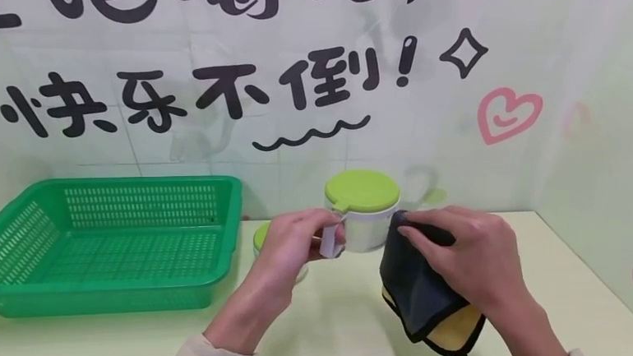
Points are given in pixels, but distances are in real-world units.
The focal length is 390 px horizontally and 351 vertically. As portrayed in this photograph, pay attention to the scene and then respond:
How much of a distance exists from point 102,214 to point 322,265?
15.64 inches

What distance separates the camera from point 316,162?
0.703 m

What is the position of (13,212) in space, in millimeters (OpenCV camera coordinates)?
(-459, 58, 603)

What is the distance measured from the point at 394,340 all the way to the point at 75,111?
595 millimetres

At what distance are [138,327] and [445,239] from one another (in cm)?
43.0

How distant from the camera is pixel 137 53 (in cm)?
55.5

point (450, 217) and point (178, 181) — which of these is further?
point (178, 181)

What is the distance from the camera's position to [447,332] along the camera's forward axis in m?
0.421

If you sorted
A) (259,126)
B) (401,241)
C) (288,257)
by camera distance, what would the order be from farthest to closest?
1. (259,126)
2. (401,241)
3. (288,257)

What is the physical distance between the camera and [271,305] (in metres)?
0.360

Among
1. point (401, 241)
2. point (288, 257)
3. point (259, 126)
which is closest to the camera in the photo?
point (288, 257)

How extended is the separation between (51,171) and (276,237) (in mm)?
489

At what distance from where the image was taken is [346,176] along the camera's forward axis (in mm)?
459

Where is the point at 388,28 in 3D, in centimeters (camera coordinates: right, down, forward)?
(10.5, -24.2, 56.9)

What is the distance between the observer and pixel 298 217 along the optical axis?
41.3cm

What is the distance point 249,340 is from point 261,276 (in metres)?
0.064

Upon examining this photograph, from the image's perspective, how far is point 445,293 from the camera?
1.284ft

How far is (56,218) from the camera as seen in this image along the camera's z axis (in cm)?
68.2

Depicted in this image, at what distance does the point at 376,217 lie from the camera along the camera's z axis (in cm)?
45.2

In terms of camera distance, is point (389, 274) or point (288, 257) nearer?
point (288, 257)

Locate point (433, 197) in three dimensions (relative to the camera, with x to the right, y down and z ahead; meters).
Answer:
(0.224, 0.041, 0.750)

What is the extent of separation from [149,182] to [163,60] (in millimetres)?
240

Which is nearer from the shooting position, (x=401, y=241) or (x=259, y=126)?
(x=401, y=241)
